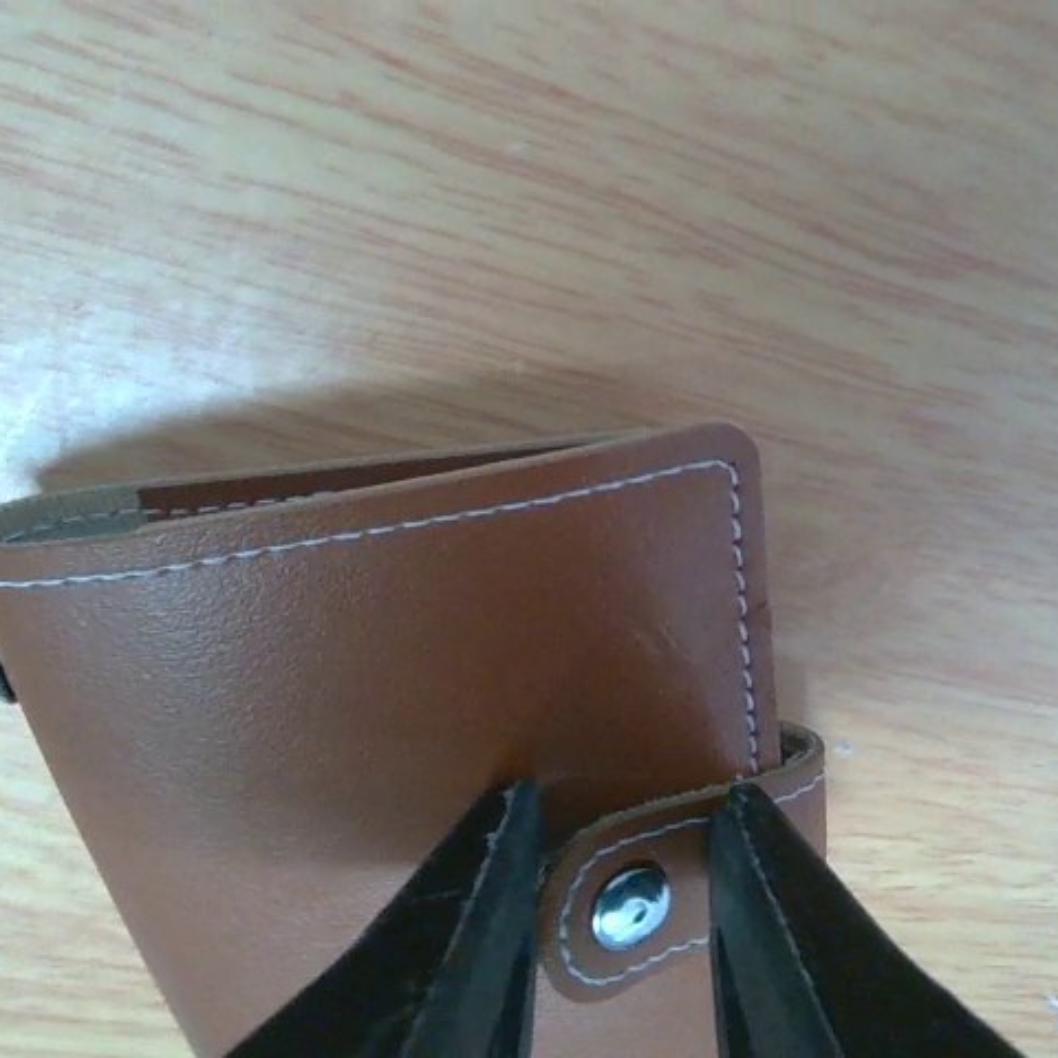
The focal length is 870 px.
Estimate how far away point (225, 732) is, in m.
0.079
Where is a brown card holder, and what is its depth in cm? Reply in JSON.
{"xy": [278, 671], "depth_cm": 7.8}
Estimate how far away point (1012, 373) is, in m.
0.095
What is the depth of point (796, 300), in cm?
9.0
